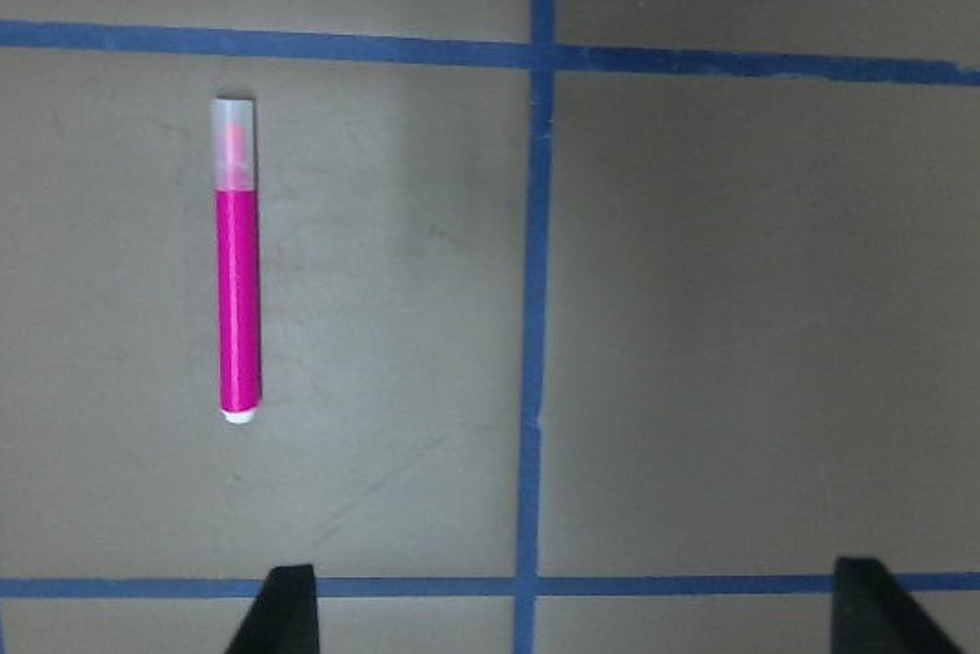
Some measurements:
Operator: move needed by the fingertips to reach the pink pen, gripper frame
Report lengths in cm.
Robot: 12.3 centimeters left, 4.5 centimeters up and 19.1 centimeters forward
